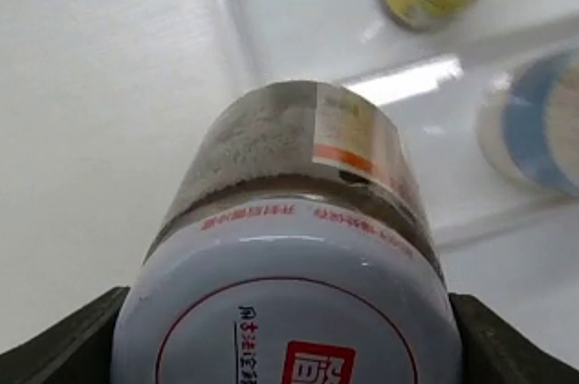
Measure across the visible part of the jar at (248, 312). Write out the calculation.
Physical span ≈ 5.6 cm
Endpoints: (113, 350), (436, 260)
Apparent span = sqrt((436 - 113)^2 + (350 - 260)^2) = 335 px
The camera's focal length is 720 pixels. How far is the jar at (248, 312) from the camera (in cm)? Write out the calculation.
Distance = focal length * physical span / apparent span = 720 * 5.6 / 335 = 12.0 cm
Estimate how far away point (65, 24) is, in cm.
33.9
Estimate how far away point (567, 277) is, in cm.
35.2
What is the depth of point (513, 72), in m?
0.337
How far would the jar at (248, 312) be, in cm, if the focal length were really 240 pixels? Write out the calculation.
Distance = focal length * physical span / apparent span = 240 * 5.6 / 335 = 4.0 cm
